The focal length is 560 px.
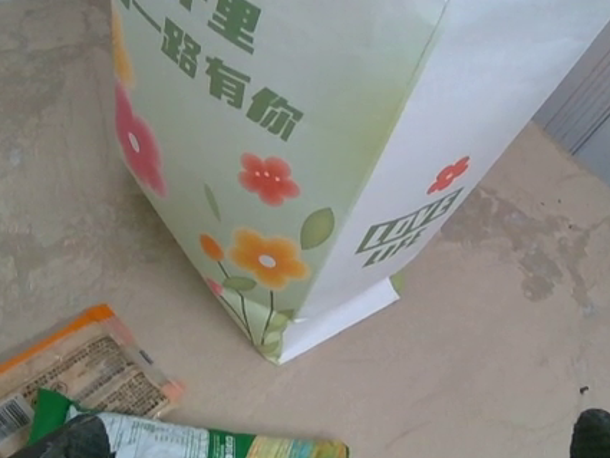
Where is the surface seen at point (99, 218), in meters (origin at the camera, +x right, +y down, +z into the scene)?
(-0.137, -0.006, 0.380)

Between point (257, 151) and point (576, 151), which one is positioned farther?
point (576, 151)

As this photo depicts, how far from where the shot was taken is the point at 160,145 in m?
0.291

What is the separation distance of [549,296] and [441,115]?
307 mm

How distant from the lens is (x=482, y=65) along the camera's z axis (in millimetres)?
206

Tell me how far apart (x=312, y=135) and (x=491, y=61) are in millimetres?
73

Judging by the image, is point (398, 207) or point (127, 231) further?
point (127, 231)

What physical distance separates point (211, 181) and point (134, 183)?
154mm

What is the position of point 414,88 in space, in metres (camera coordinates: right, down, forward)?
(0.038, -0.049, 0.194)

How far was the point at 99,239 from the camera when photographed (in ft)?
1.218

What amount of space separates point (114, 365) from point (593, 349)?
1.201ft

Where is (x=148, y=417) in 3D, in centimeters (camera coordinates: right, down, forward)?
(-8.4, 10.1, 30.2)

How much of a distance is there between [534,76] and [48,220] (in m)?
0.301

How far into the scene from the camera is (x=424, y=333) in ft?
1.316

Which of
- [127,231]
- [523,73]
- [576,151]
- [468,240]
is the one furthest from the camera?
[576,151]

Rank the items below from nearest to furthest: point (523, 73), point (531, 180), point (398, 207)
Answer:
point (523, 73)
point (398, 207)
point (531, 180)

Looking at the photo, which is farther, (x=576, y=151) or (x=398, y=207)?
(x=576, y=151)

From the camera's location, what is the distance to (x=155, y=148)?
11.62 inches

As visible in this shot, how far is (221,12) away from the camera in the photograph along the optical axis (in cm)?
20.9

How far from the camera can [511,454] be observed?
36.3 cm

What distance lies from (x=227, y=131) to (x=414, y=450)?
23.2cm

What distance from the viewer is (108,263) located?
36.2cm

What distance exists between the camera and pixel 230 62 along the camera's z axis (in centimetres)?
22.1
